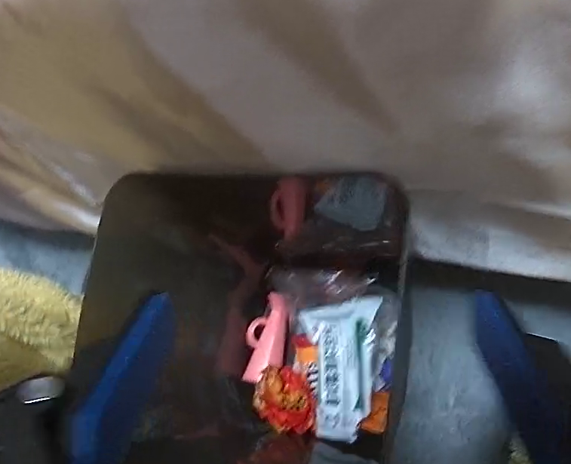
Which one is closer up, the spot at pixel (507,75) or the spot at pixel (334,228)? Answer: the spot at pixel (507,75)
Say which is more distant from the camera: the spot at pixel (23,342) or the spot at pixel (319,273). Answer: the spot at pixel (319,273)
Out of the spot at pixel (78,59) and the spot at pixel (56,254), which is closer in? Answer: the spot at pixel (78,59)
